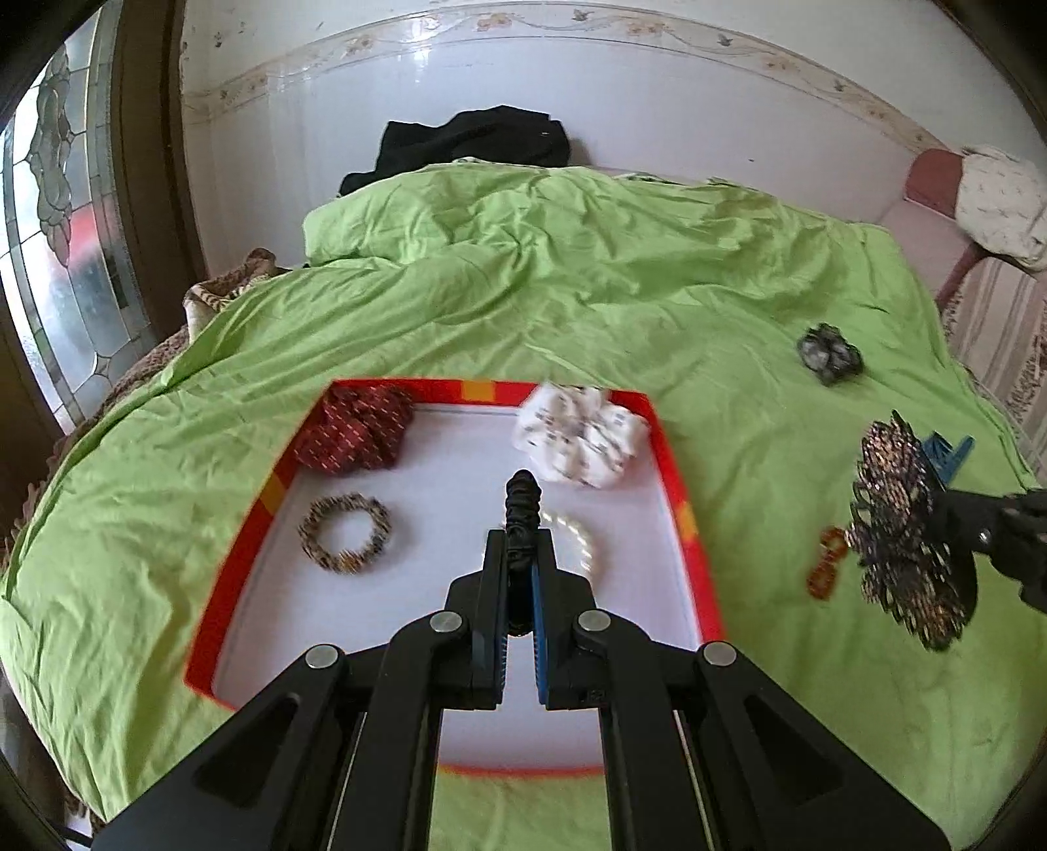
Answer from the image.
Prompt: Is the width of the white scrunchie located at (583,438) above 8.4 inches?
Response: no

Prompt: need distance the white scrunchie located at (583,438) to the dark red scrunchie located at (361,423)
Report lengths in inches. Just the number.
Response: 5.9

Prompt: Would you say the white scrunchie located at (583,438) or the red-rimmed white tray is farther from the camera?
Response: white scrunchie

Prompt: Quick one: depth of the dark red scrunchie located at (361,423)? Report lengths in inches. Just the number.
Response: 10.2

